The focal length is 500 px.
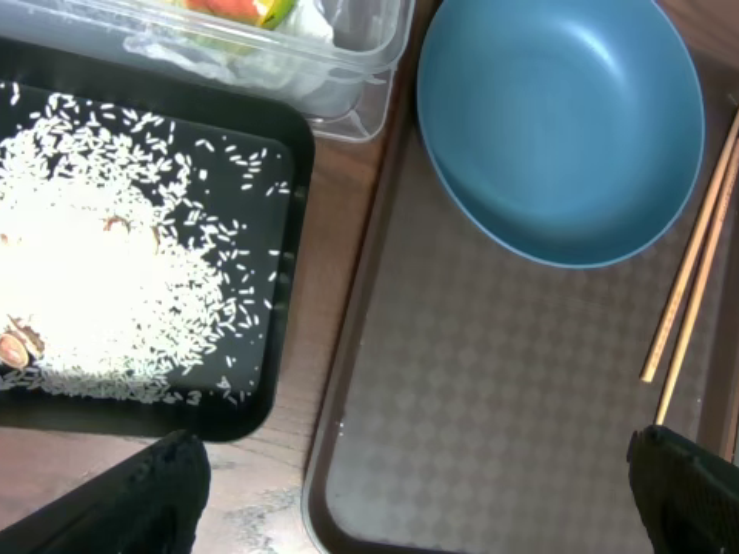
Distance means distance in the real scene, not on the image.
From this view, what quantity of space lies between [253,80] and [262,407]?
0.609ft

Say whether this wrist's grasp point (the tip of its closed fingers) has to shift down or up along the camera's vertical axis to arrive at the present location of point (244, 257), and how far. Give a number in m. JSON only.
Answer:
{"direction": "up", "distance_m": 0.046}

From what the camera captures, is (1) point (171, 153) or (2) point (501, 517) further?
(2) point (501, 517)

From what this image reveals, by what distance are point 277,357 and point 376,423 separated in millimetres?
77

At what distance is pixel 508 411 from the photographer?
0.34 m

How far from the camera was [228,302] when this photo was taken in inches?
12.30

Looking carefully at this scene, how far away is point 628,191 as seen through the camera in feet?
1.12

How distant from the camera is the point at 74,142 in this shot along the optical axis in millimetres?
303

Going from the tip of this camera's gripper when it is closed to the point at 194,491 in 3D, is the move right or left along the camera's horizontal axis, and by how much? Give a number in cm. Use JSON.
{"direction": "left", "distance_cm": 4.1}

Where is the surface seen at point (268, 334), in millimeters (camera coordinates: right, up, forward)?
(-61, -36, 315)

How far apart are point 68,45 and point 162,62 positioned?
0.151 ft

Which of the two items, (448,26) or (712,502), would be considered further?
(448,26)

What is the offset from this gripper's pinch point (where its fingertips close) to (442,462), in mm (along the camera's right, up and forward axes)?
(41, -89, 233)

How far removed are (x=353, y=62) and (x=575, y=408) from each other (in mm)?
273

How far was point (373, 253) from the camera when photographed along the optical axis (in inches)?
12.87

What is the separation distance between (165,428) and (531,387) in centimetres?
23.3

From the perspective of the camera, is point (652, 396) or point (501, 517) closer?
point (501, 517)

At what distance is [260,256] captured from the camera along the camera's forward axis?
317mm

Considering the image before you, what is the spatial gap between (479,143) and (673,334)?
208 mm

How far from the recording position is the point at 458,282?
1.103 ft

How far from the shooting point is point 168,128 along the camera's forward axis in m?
0.31

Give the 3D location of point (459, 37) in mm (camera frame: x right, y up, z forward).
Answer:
(61, 160, 330)

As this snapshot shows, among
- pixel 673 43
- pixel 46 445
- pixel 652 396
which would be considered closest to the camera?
pixel 46 445

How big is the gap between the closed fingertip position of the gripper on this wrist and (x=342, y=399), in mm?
230

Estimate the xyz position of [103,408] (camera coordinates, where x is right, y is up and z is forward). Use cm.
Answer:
(-14.9, -7.4, 29.5)

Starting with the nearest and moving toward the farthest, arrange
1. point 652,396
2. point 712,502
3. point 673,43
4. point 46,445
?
point 712,502, point 46,445, point 673,43, point 652,396

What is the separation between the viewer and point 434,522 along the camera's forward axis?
325 millimetres
